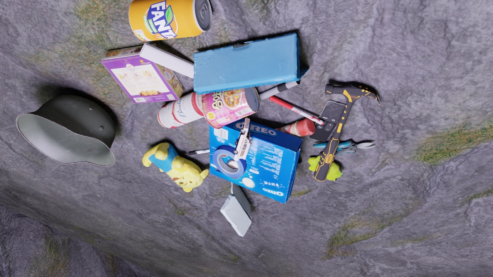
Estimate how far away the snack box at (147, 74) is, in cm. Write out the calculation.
Edges: (101, 57), (182, 92)
Physical size ≈ 21.1 cm
Apparent size = √((182 − 101)² + (92 − 57)²) = 88 px
Focal length ≈ 350 px
Depth = focal length × physical size ÷ apparent size = 350 × 21.1 ÷ 88 = 83.9 cm
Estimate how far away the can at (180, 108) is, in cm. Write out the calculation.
Edges: (157, 119), (201, 103)
Physical size ≈ 11.8 cm
Apparent size = √((201 − 157)² + (119 − 103)²) = 47 px
Depth = focal length × physical size ÷ apparent size = 350 × 11.8 ÷ 47 = 87.9 cm
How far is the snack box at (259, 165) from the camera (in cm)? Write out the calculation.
Edges: (209, 142), (295, 171)
Physical size ≈ 24.0 cm
Apparent size = √((295 − 209)² + (171 − 142)²) = 91 px
Depth = focal length × physical size ÷ apparent size = 350 × 24.0 ÷ 91 = 92.3 cm
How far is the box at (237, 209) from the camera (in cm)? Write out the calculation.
Edges: (232, 182), (243, 236)
Physical size ≈ 18.8 cm
Apparent size = √((243 − 232)² + (236 − 182)²) = 55 px
Depth = focal length × physical size ÷ apparent size = 350 × 18.8 ÷ 55 = 119.6 cm
